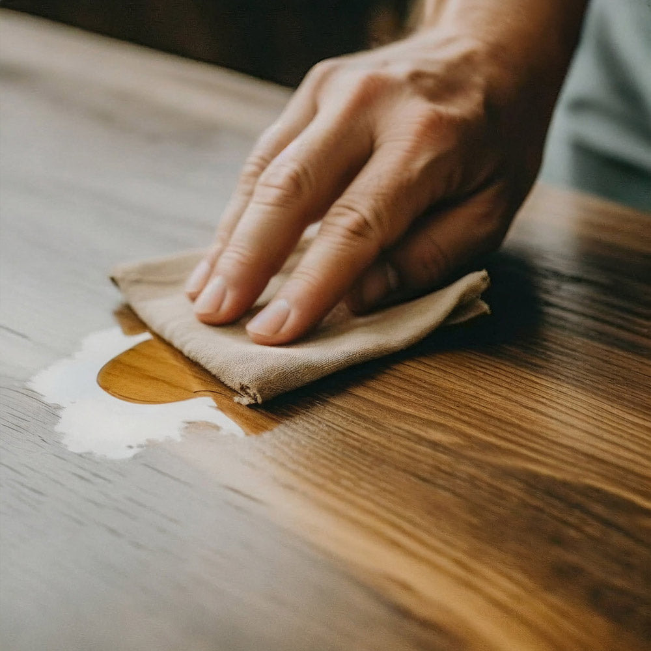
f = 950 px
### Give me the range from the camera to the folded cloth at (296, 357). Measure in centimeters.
31.3 cm

